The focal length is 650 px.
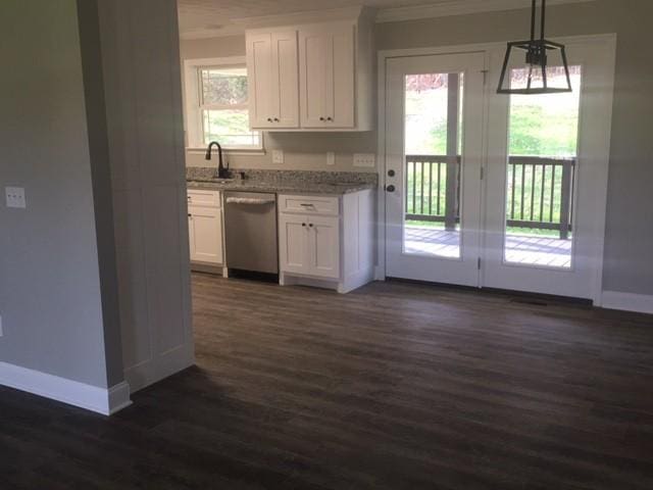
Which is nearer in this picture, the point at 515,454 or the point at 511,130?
the point at 515,454

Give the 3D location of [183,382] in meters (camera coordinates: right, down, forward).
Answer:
(-0.82, 0.79, 3.76)

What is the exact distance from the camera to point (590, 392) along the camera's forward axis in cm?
357

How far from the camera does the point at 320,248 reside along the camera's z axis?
5.71 meters

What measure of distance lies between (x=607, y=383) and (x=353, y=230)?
8.64ft

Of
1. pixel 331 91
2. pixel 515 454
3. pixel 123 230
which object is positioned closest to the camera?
pixel 515 454

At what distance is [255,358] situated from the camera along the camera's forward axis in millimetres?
4141

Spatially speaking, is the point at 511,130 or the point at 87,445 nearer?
the point at 87,445

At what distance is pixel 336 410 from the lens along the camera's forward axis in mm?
3379

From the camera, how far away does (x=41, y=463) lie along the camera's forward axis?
288 centimetres

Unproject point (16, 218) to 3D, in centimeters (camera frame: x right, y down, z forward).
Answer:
(-164, -14, 347)

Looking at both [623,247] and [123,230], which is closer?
[123,230]

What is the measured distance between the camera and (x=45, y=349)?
353 centimetres

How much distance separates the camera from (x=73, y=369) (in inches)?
135

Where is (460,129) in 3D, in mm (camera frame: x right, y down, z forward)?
(1144, -987, 5582)

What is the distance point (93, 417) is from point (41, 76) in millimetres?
1710

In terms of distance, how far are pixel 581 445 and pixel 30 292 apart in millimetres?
2882

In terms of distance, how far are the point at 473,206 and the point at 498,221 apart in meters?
0.24

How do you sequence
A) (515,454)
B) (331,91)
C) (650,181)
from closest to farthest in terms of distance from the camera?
(515,454)
(650,181)
(331,91)

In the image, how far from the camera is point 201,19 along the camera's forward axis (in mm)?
6051

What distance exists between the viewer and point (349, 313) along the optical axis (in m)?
5.10

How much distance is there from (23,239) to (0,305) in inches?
19.2

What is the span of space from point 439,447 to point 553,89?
1.70m
